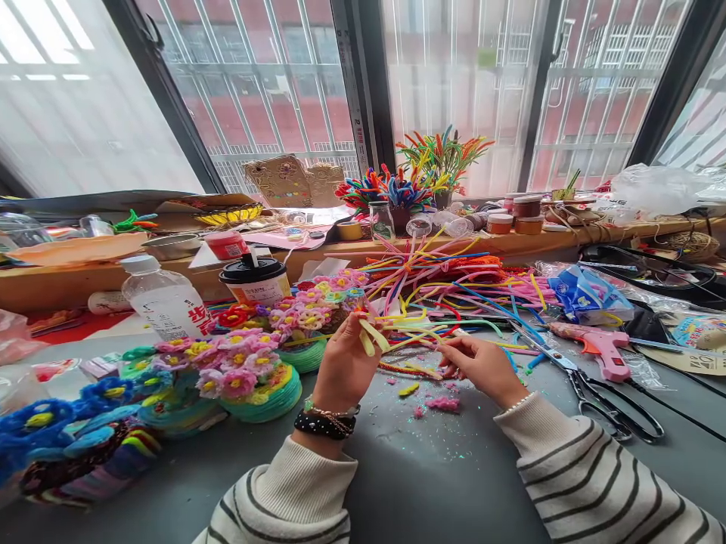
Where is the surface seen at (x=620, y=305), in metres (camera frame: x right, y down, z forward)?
(0.412, 0.073, 0.308)

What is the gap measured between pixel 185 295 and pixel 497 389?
416 millimetres

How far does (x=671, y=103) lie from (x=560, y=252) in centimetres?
121.0

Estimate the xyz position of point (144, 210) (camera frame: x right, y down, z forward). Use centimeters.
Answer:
(-73.5, -28.9, 101.4)

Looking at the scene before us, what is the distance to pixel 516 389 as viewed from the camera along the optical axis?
21.4 centimetres

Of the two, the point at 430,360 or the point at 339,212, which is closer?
the point at 430,360

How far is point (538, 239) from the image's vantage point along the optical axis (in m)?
0.525

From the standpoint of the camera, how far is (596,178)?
1058mm

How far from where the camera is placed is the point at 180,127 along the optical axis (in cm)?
101.8

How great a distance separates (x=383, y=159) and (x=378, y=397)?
107.9 cm

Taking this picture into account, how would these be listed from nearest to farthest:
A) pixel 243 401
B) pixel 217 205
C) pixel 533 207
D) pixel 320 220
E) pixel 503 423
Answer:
pixel 503 423 → pixel 243 401 → pixel 533 207 → pixel 320 220 → pixel 217 205

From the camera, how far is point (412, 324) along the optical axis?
414 mm

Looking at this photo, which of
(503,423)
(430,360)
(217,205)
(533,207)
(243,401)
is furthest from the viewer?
(217,205)

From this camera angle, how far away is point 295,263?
1.954 feet

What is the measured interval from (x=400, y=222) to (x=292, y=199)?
26.97 inches

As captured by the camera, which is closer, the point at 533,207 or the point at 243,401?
the point at 243,401

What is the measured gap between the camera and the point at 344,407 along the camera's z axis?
237 millimetres

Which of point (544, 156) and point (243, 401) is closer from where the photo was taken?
point (243, 401)

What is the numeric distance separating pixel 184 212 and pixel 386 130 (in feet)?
2.798

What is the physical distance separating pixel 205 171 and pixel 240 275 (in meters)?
1.008

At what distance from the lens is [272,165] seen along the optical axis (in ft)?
3.535

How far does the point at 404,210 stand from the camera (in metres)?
0.630

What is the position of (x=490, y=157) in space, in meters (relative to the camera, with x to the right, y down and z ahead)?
(0.603, -0.728, 1.014)
